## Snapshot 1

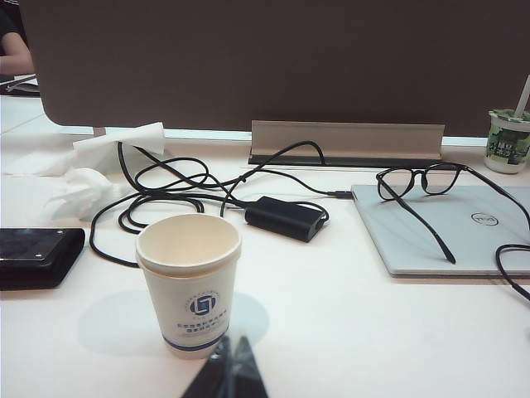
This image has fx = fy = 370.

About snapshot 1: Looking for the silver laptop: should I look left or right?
right

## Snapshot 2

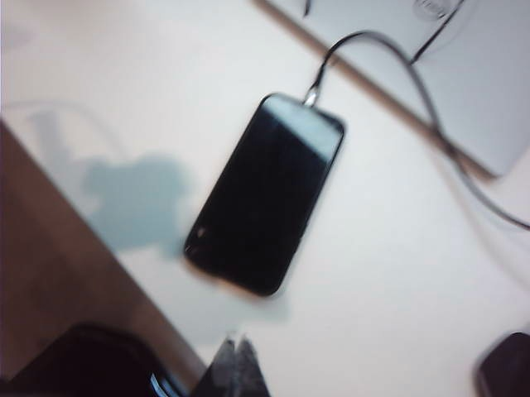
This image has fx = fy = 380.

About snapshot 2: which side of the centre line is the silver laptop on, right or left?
right

